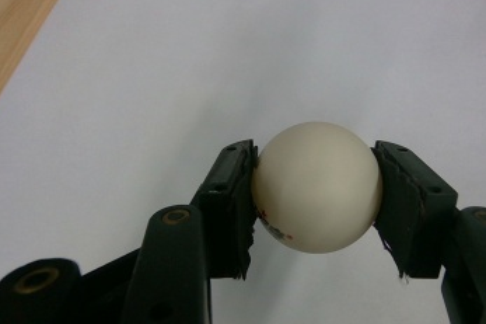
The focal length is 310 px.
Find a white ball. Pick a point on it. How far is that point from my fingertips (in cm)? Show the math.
Where the fingertips would meet: pixel (311, 176), depth ≈ 11.4 cm
White ball: pixel (317, 181), depth ≈ 7.1 cm
Forward = object depth − fingertip depth = 7.1 − 11.4 = -4.3 cm
Right of the fingertips ≈ -0.2 cm
Down from the fingertips ≈ -0.1 cm
Total distance = √(forward² + right² + down²) = √((-4.3)² + (-0.2)² + (-0.1)²) = 4.3 cm
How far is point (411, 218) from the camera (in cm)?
6.5
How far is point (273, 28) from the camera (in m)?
0.219
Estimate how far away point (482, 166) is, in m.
0.190
